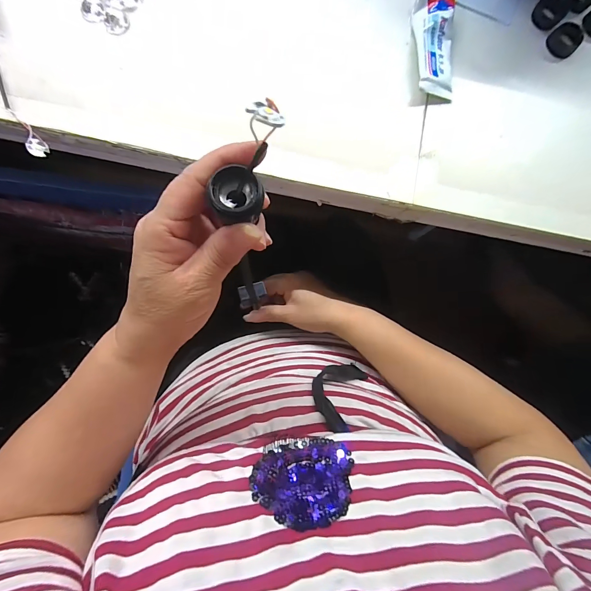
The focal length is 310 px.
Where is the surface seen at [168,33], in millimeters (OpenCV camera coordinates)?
(-119, -245, 285)

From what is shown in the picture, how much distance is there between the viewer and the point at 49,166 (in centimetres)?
58.1

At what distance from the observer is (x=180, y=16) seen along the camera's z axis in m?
0.29

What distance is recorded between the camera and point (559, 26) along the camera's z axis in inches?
11.91

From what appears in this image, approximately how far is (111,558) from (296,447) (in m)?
0.12

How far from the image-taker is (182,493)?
196 millimetres

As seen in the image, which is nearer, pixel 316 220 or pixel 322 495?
pixel 322 495

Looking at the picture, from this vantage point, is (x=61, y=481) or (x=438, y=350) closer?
(x=61, y=481)

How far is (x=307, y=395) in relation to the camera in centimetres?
28.5

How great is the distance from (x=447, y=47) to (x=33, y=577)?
1.649 feet

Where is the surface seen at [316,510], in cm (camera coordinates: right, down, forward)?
(1.3, 14.0, 20.1)

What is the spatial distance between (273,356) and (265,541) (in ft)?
0.62

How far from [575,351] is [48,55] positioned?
1.14 m

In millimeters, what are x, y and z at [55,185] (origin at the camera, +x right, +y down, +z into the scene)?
(-477, -218, 599)

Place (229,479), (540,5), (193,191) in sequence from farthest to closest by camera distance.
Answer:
(540,5), (229,479), (193,191)

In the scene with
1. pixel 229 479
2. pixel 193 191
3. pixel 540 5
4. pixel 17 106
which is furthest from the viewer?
pixel 540 5

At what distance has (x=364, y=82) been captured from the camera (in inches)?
12.12

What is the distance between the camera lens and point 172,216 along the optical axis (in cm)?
15.8

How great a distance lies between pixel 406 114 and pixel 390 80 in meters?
0.04

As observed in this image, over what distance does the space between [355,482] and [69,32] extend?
43.9 cm

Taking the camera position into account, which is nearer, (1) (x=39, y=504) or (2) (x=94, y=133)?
(1) (x=39, y=504)

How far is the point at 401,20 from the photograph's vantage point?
30.0 centimetres

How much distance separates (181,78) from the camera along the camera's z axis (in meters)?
0.29
